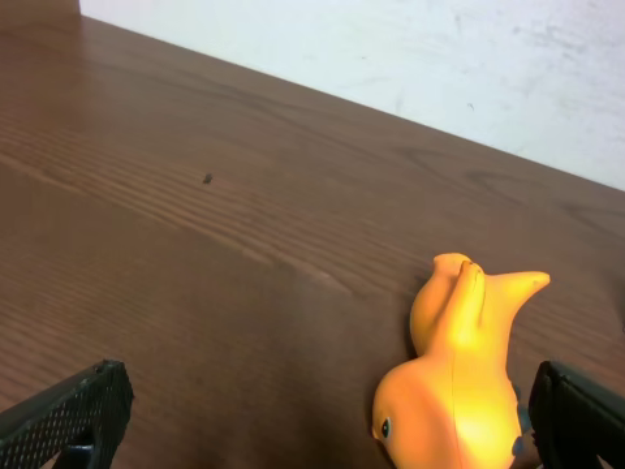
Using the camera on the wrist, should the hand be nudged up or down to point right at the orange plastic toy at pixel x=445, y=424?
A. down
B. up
A
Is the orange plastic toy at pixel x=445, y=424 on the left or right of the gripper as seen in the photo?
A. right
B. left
A
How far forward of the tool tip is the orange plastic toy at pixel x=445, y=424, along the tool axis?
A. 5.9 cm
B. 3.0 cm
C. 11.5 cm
A
